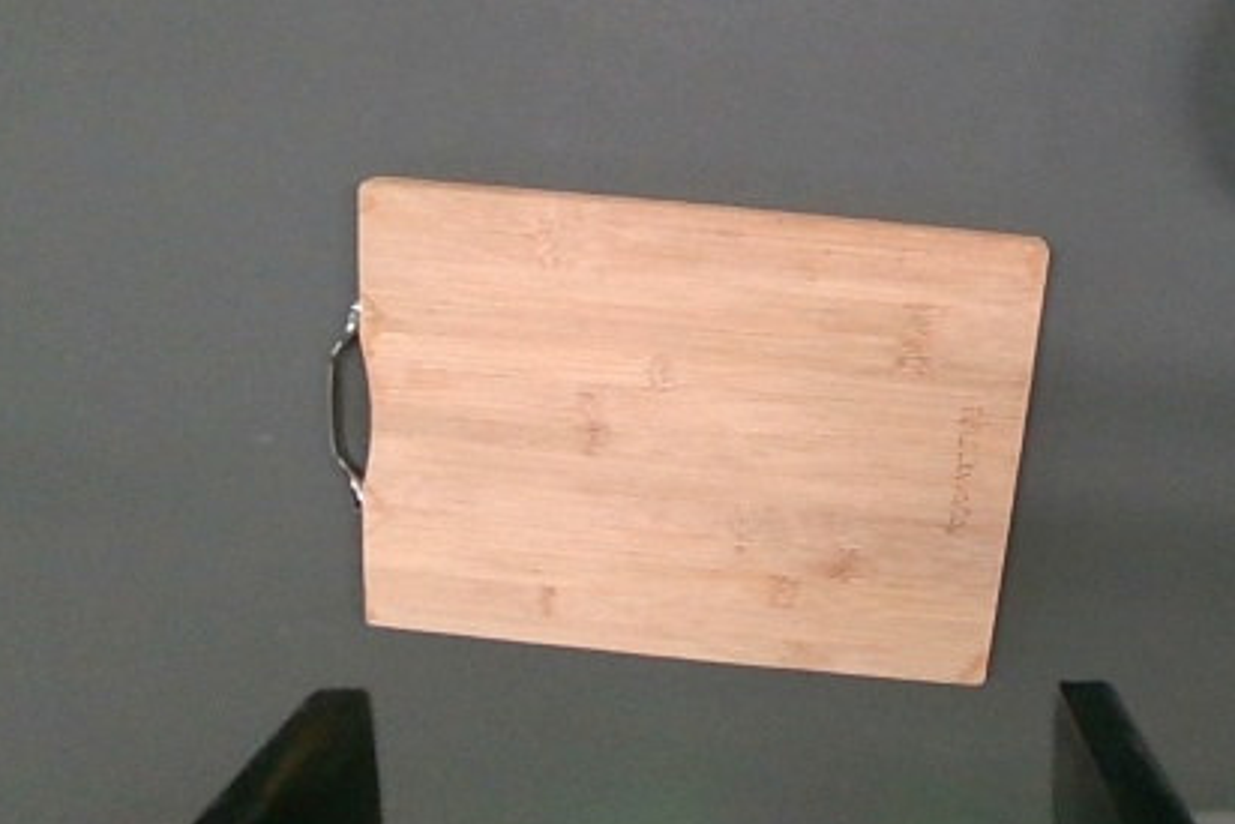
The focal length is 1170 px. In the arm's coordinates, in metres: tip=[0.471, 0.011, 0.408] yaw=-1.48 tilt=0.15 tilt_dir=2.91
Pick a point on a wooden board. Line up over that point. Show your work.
Wooden board: pixel (684, 429)
Spot straight below the gripper: (809, 256)
Error right in the picture ≈ -0.063 m
Error up in the picture ≈ -0.087 m
Picture right, in the arm's axes = (cos(yaw), sin(yaw)) = (cos(-1.48), sin(-1.48)) = (0.091, -0.996)
Picture up, in the arm's axes = (-sin(yaw), cos(yaw)) = (0.996, 0.091)
Move = error right × picture right + error up × picture up = -0.063 × (0.091, -0.996) + (-0.087) × (0.996, 0.091) = (-0.092, 0.055) m
New position = tip + move = (0.471, 0.011) + (-0.092, 0.055) = (0.379, 0.066) m
Distance to move = √((-0.092)² + 0.055²) = 0.107 m
Lined up before moving (within 0.02 m)? 0.107 ≥ 0.02, so no
